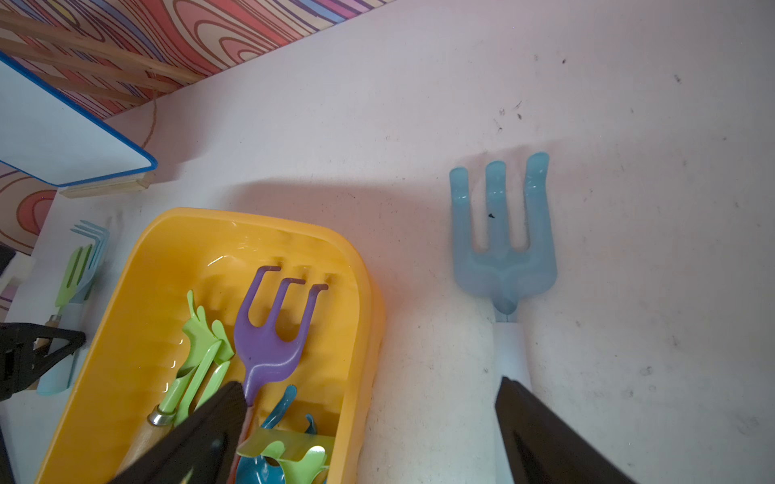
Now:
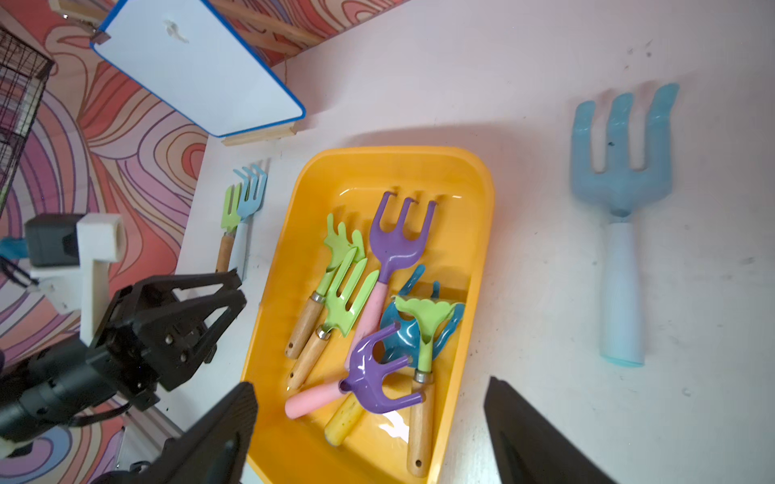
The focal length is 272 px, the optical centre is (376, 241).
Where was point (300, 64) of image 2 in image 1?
[173, 103]
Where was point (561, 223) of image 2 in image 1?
[446, 314]
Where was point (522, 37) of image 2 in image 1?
[401, 89]
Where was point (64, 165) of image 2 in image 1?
out of view
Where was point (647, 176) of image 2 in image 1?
[531, 257]
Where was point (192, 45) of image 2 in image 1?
out of view
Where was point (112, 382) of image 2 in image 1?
moved
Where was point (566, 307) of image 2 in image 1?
[456, 435]
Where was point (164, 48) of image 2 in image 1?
out of view
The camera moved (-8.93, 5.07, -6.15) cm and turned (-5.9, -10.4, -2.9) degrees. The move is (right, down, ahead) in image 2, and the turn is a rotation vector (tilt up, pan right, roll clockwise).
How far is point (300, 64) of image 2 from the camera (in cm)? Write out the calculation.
Match in image 1: (173, 103)
Lens distortion: small, but non-square pixels can throw off triangulation
Depth ≈ 55.1 cm
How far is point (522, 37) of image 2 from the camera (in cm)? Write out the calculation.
Match in image 1: (401, 89)
Lens distortion: small, but non-square pixels can throw off triangulation
Depth ≈ 32.5 cm
